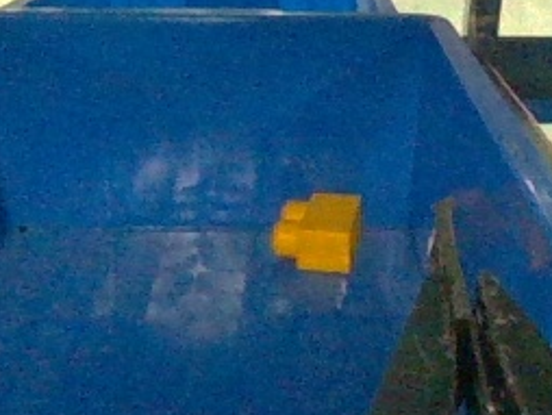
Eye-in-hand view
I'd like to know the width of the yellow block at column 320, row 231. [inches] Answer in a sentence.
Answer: A gripper closing on the yellow block at column 320, row 231 needs an opening of about 2.5 inches.
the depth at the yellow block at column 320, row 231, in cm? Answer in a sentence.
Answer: Along the camera's viewing axis, the yellow block at column 320, row 231 is 61.0 centimeters out.
